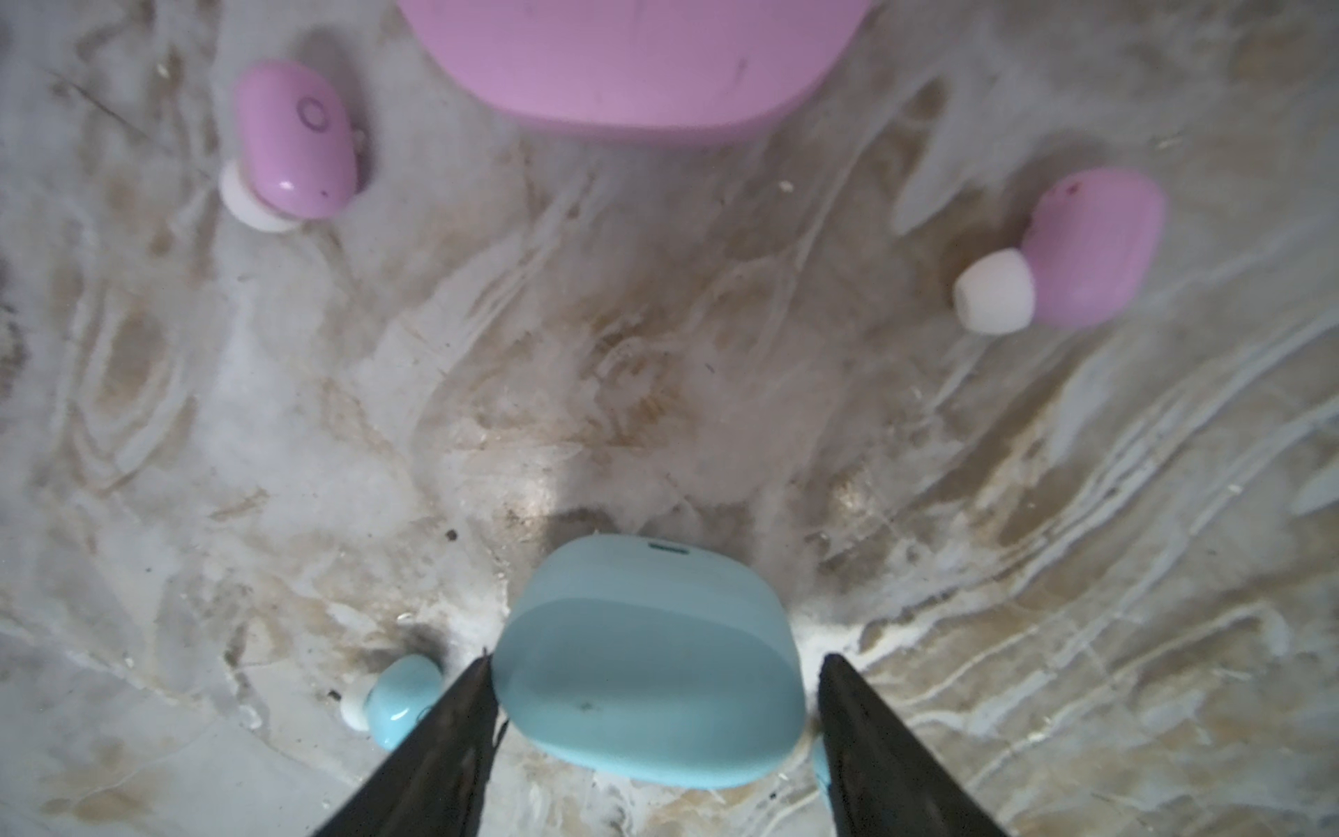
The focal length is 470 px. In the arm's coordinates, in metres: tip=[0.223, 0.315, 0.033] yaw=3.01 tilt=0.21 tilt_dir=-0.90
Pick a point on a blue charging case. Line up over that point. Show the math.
Blue charging case: at (653, 696)
Where the gripper would land: (652, 681)
Offset right in the image ≈ 0.001 m
Offset up in the image ≈ 0.007 m, ignoring height (the point only appears below the landing spot because of the viewpoint)
Image right, in the arm's axes = (cos(yaw), sin(yaw)) = (cos(3.01), sin(3.01)) = (-0.991, 0.131)
Image up, in the arm's axes = (-sin(yaw), cos(yaw)) = (-0.131, -0.991)
Move = offset right × image right + offset up × image up = 0.001 × (-0.991, 0.131) + 0.007 × (-0.131, -0.991) = (-0.002, -0.007) m
New position = tip + move = (0.223, 0.315) + (-0.002, -0.007) = (0.221, 0.308) m
Length of the move = √((-0.002)² + (-0.007)²) = 0.007 m
Lined up to begin with (within 0.02 m)? 0.007 < 0.02, so yes
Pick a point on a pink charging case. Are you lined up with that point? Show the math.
Pink charging case: at (637, 65)
Where the gripper would land: (652, 681)
Offset right in the image ≈ -0.001 m
Offset up in the image ≈ 0.097 m
Image right, in the arm's axes = (cos(yaw), sin(yaw)) = (cos(3.01), sin(3.01)) = (-0.991, 0.131)
Image up, in the arm's axes = (-sin(yaw), cos(yaw)) = (-0.131, -0.991)
Move = offset right × image right + offset up × image up = -0.001 × (-0.991, 0.131) + 0.097 × (-0.131, -0.991) = (-0.012, -0.096) m
New position = tip + move = (0.223, 0.315) + (-0.012, -0.096) = (0.211, 0.219) m
Length of the move = √((-0.012)² + (-0.096)²) = 0.097 m
Lined up (within 0.02 m)? 0.097 ≥ 0.02, so no
